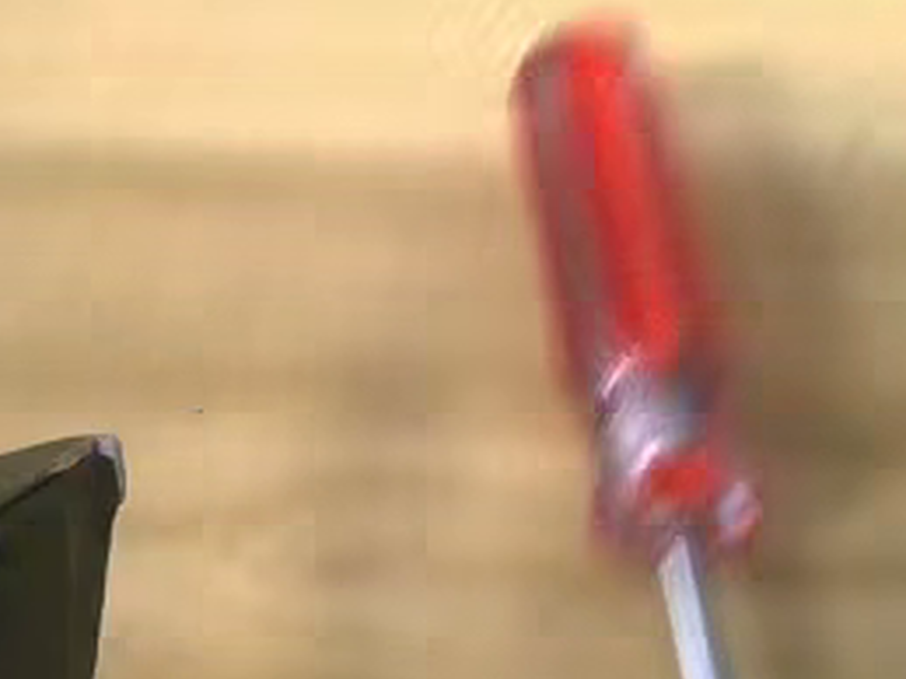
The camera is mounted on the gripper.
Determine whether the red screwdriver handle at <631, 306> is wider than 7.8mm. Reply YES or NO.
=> YES
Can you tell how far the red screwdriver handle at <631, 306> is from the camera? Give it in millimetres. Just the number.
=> 173
